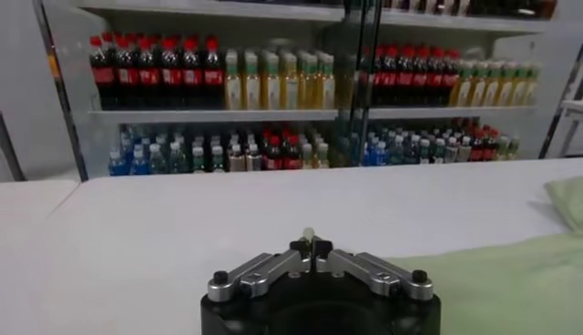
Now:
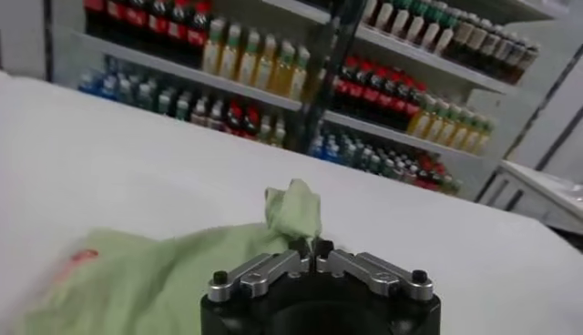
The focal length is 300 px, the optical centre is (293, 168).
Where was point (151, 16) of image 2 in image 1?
[165, 70]
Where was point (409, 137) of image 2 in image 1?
[454, 108]
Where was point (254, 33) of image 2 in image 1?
[271, 53]
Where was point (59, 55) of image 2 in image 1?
[84, 141]
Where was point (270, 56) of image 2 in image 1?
[293, 72]
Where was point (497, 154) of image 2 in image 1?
[553, 97]
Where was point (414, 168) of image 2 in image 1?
[466, 140]
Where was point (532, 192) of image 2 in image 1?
out of view
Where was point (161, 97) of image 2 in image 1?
[194, 150]
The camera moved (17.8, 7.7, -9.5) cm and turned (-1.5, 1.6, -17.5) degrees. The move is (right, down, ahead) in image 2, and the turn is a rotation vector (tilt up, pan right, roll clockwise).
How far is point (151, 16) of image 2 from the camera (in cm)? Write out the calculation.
In image 1: (165, 70)
Lens distortion: small
Without the rotation = (165, 70) rotated by (1.5, -1.6, 17.5) degrees = (191, 24)
Disparity in x = 191 − 151 = 40 px
Pixels from centre = 191 − 293 = -102 px
Depth = (focal length × move right − pixels from centre × move ahead) / disparity = (300 × 17.8 − (-102) × (-9.5)) / 40 = (5340 − 969) / 40 = 4371 / 40 = 109.3 cm
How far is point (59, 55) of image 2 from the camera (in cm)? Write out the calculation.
In image 1: (84, 141)
Lens distortion: small
Without the rotation = (84, 141) rotated by (1.5, -1.6, 17.5) degrees = (90, 68)
Disparity in x = 90 − 59 = 31 px
Pixels from centre = 90 − 293 = -203 px
Depth = (focal length × move right − pixels from centre × move ahead) / disparity = (300 × 17.8 − (-203) × (-9.5)) / 31 = (5340 − 1928.5) / 31 = 3411.5 / 31 = 110.0 cm
